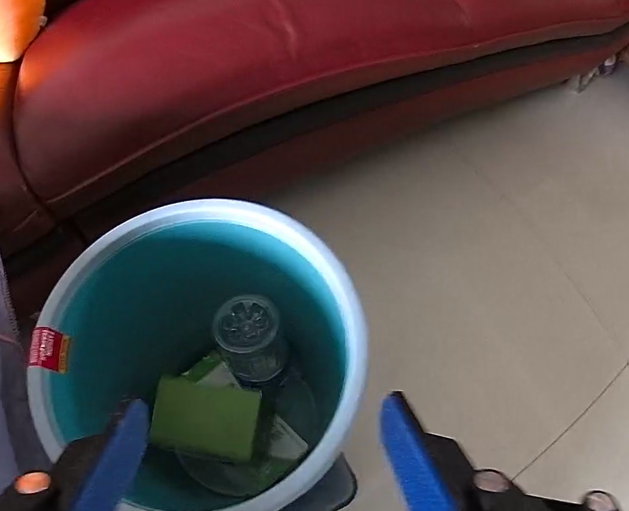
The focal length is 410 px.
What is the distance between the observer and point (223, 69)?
1.548 ft

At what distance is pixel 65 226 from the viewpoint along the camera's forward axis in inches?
20.18

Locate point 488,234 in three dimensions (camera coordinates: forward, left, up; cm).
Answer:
(80.4, -36.3, 4.9)

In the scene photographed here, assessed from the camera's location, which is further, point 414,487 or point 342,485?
point 342,485

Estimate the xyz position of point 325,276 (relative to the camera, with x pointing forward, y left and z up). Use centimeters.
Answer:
(27.3, -0.7, -1.4)

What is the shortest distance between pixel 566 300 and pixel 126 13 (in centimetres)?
95.0

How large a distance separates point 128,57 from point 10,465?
0.49m

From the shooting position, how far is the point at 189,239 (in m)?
0.32

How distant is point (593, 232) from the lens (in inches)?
31.95

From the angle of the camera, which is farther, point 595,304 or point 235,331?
point 595,304

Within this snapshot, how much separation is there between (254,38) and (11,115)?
1.169ft

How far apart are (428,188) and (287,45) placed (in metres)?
0.48

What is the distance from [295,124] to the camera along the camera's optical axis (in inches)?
23.48

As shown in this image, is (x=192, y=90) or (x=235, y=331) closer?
(x=235, y=331)

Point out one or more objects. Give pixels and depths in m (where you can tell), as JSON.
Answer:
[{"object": "teal bin", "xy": [358, 334], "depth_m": 0.244}, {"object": "clear plastic bottle", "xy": [250, 334]}, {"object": "green box", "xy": [207, 418]}, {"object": "red sofa", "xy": [270, 33], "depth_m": 0.486}]

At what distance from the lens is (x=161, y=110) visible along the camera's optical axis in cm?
45.7

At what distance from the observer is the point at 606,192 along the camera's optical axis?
0.88 metres

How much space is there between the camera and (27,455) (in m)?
0.21
